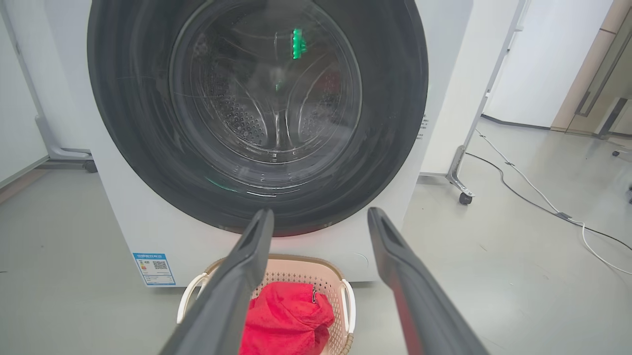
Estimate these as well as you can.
(1) Which is at a greater distance from the camera, the washing machine door near (129, 98) or point (387, 205)? Tell me briefly.
Solution: Looks like point (387, 205).
(2) What's the depth to point (91, 35)? Answer in a sentence.
Solution: The depth is 241 millimeters.
(3) Depth of point (194, 250) from the viewer? Tell me briefly.
Solution: Around 445 millimeters.
(4) Measure how far point (559, 104) and the washing machine door near (129, 98) are from each other. Tell me briefly.
Solution: About 3324 millimeters.
(5) what is the distance from camera to point (559, 104) minus the distance to point (154, 293)
Answer in a sentence.
Solution: It's 1724 millimeters farther away.
(6) Estimate depth: point (190, 254). Answer in a sentence.
Solution: Point (190, 254) sits about 451 millimeters away.
(7) Quick one: depth of point (481, 88)? Tell me briefly.
Solution: 864 millimeters from the camera.
